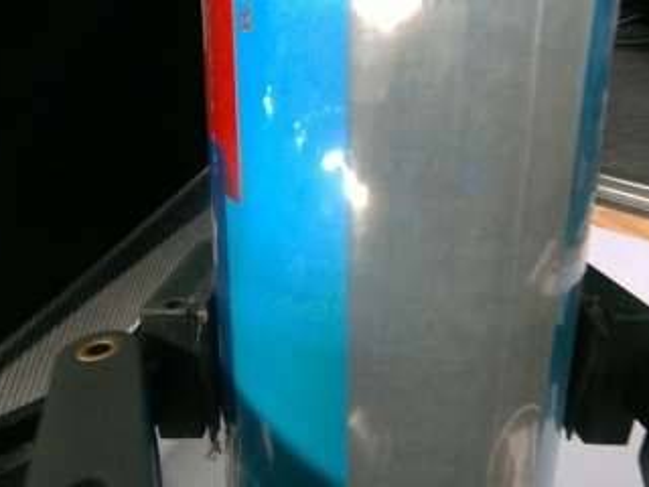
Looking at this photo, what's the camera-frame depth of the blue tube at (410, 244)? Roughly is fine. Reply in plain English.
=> It's roughly 5 centimetres from the lens.
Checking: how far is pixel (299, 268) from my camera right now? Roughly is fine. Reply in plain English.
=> Maybe 5 centimetres.
